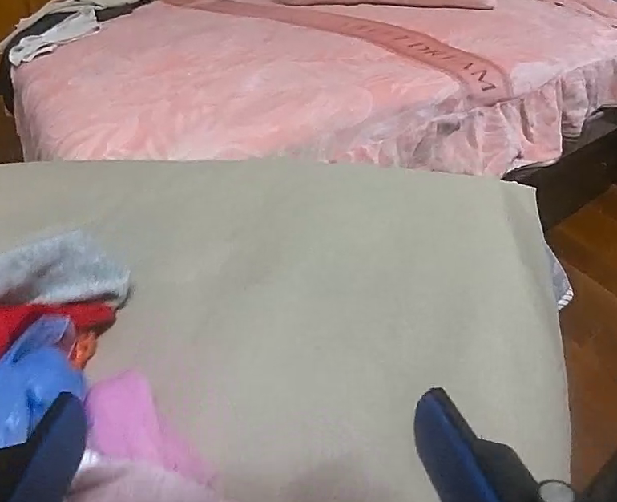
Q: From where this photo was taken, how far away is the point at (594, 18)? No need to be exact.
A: It's about 122 cm away.
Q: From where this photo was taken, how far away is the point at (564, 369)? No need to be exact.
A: It's about 23 cm away.
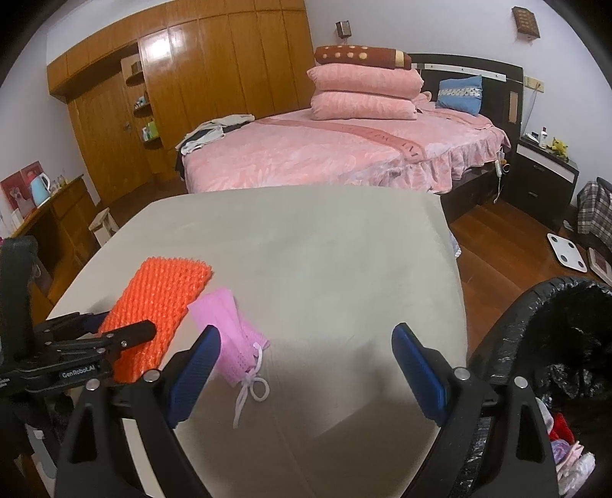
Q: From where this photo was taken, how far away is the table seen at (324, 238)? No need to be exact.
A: It's about 25 cm away.
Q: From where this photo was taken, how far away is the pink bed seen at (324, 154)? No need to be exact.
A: It's about 65 cm away.
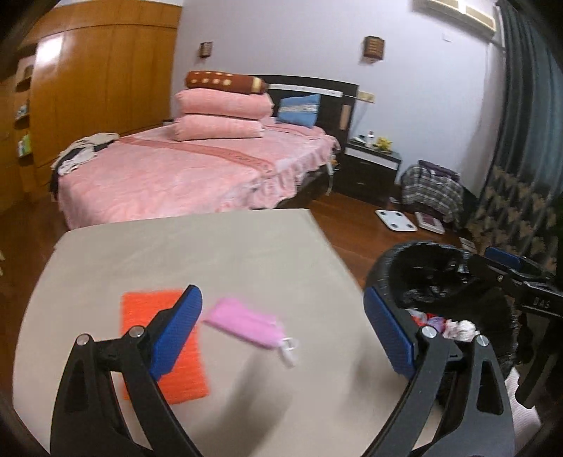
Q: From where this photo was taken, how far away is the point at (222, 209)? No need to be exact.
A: It's about 71 cm away.
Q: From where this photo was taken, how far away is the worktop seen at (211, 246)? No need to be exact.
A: It's about 35 cm away.
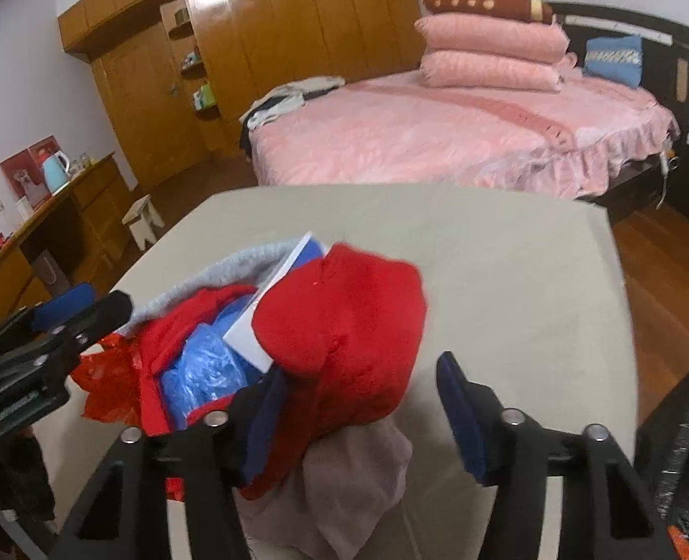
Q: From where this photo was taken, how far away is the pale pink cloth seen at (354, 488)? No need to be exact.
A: It's about 10 cm away.
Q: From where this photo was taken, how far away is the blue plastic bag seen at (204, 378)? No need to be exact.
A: It's about 12 cm away.
